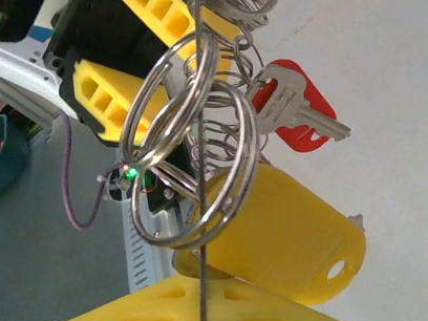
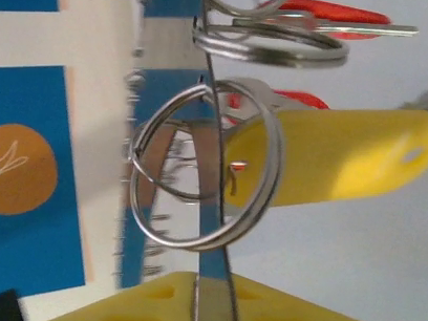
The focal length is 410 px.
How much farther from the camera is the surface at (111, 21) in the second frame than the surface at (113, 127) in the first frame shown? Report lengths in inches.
24.2
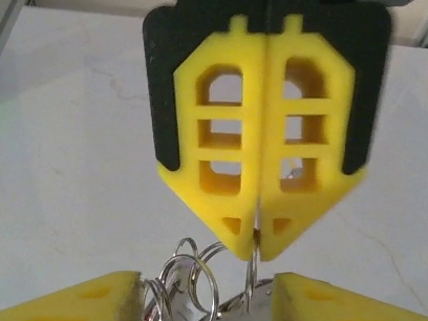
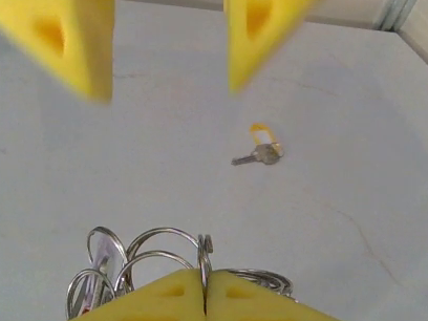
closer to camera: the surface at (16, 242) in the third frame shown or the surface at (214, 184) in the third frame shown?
surface at (214, 184) in the third frame shown
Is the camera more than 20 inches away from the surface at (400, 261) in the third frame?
No
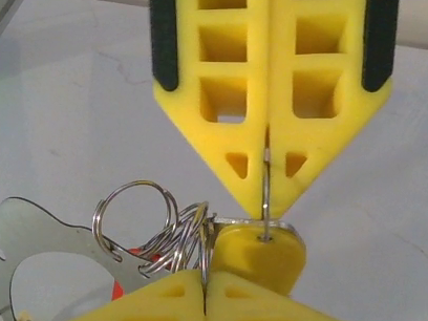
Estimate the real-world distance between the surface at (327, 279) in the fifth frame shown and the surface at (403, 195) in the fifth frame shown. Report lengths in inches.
5.7
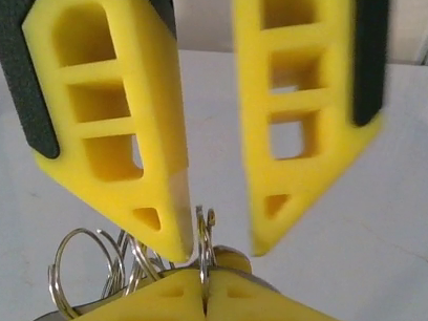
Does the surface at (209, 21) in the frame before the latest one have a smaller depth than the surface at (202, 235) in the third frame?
Yes
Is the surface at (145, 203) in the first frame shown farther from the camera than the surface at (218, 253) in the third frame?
Yes
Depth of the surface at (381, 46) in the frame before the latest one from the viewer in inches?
3.2
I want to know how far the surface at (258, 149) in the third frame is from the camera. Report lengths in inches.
3.8
